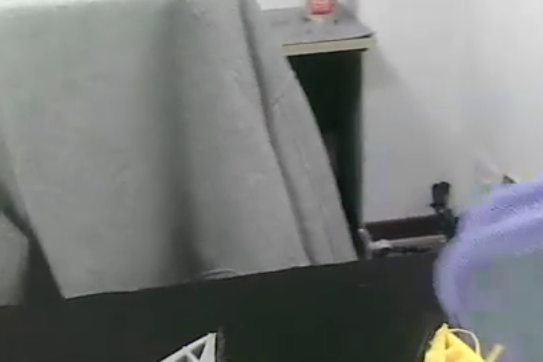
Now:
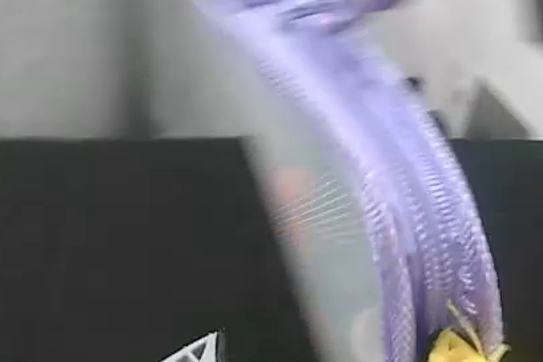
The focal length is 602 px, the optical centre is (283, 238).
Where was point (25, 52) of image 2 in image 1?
[88, 220]
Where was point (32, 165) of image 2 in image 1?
[99, 319]
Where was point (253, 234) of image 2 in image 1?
[300, 359]
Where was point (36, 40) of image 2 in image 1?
[96, 209]
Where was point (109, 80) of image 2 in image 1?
[160, 234]
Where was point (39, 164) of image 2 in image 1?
[105, 317]
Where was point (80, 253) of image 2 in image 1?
out of view
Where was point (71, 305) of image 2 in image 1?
out of view
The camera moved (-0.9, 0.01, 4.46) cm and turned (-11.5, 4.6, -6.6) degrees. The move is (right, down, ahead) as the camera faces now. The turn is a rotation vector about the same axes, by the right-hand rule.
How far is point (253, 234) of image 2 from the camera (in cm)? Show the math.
Match in image 1: (300, 359)
Lens distortion: small
Corrected for the turn = (300, 359) rotated by (11.5, -4.6, 6.6) degrees = (245, 235)
Shift in x = 245 − 253 = -8 px, too small to triangulate
Depth ≈ 41.4 cm
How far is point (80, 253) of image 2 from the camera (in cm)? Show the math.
Match in image 1: out of view, so can't triangulate
Depth ≈ 39.0 cm
